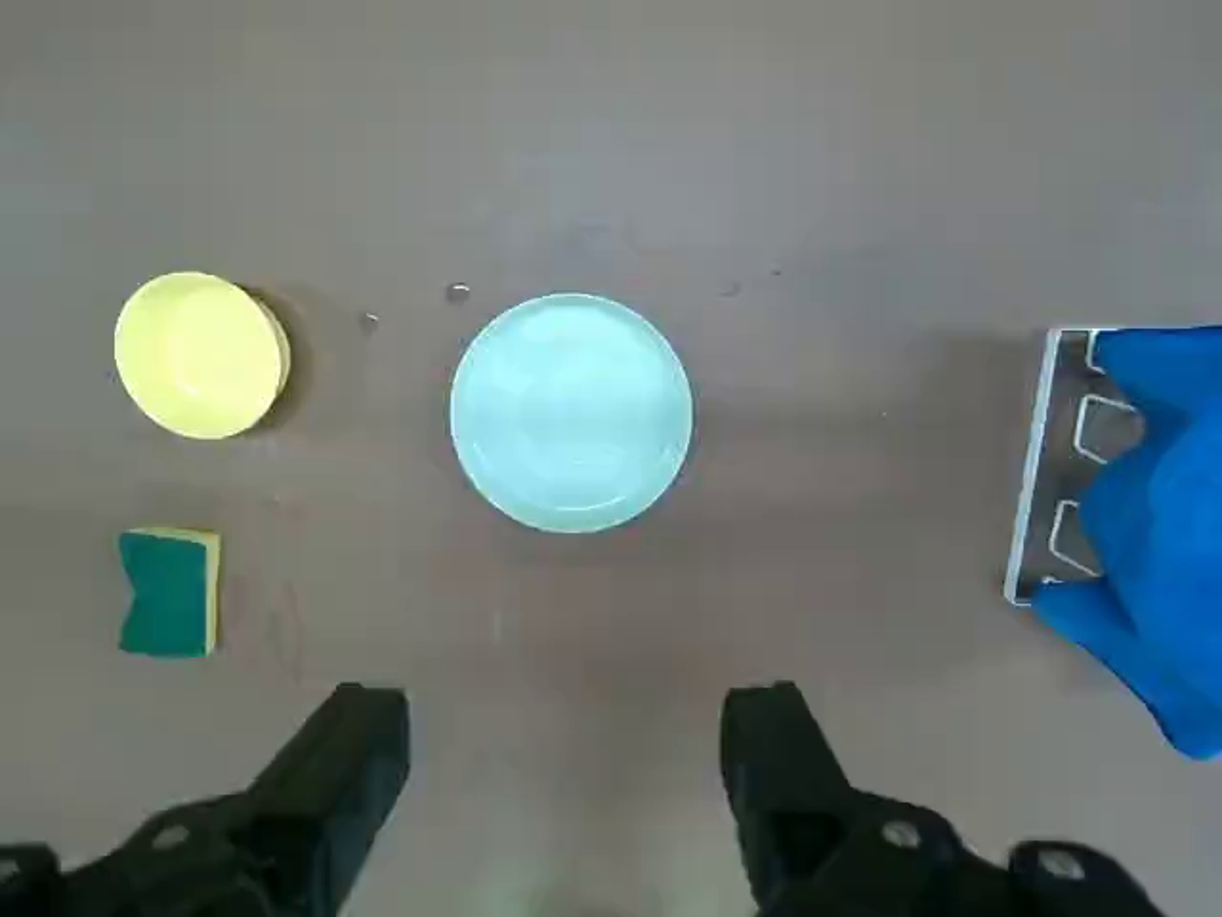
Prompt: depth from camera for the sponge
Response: Around 601 mm

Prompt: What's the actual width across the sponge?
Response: Around 72 mm

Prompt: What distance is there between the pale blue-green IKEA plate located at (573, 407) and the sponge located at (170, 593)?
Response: Around 365 mm

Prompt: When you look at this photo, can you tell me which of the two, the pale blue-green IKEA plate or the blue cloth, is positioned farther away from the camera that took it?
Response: The pale blue-green IKEA plate

